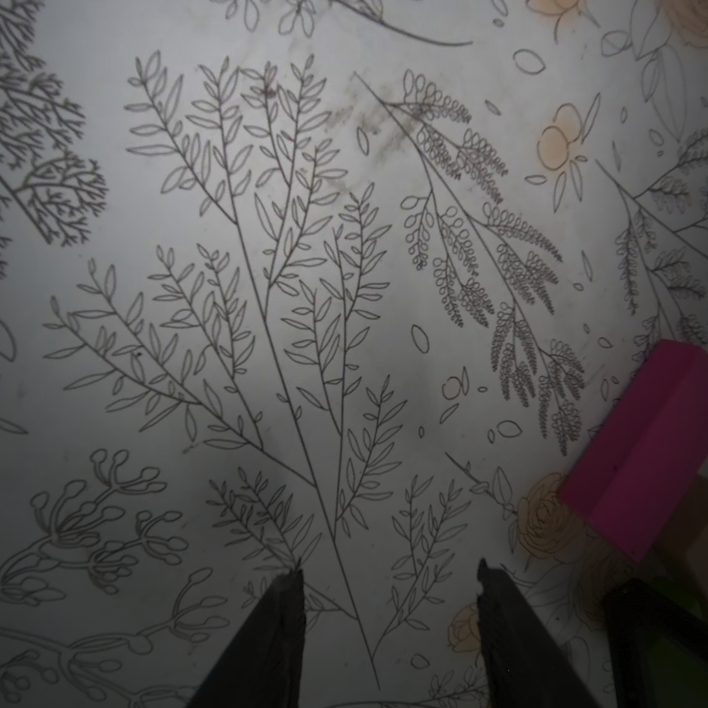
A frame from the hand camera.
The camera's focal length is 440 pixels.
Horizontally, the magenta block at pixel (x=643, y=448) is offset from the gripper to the right.
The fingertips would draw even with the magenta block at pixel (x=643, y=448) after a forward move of 40 mm.
